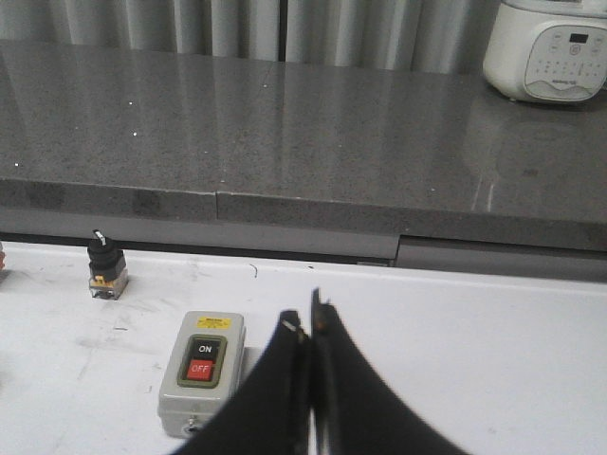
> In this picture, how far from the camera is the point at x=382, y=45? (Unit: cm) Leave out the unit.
106.2
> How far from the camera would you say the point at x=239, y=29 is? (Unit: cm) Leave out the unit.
106.5
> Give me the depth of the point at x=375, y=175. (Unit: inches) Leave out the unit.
23.5
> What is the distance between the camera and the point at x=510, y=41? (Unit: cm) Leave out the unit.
85.5
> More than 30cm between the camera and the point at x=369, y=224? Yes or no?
yes
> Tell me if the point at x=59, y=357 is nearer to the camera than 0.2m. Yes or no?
no
